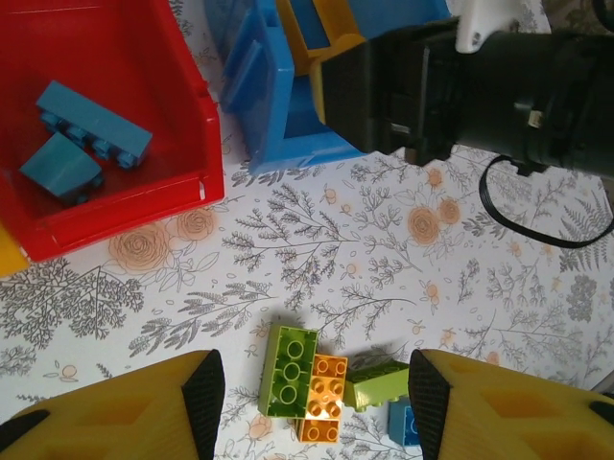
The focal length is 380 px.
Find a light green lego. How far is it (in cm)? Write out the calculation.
Pixel: (291, 349)
Edges: (280, 417), (294, 328)
Size in the image = sqrt((294 - 280)**2 + (417 - 328)**2) = 90 px
Actual size ~ 6.3 cm
Depth = focal length * actual size / size in the image = 380 * 6.3 / 90 = 26.6 cm
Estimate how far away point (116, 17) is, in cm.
27.7
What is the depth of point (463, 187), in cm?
40.9
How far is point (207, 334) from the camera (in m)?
0.273
